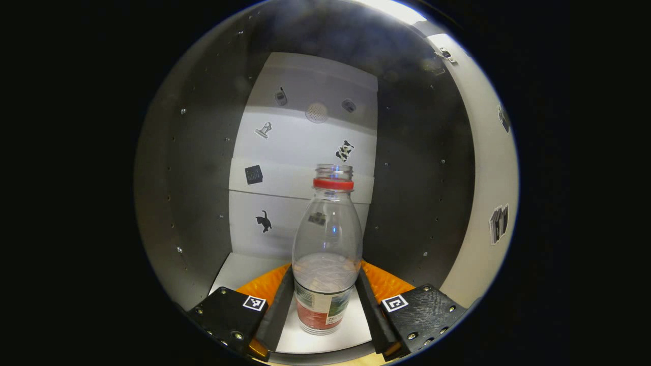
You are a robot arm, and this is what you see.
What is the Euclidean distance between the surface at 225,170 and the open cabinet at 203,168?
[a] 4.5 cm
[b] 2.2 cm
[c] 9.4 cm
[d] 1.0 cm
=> c
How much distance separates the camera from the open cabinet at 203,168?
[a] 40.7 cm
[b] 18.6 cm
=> b
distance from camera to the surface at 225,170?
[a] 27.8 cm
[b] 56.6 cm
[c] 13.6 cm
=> a
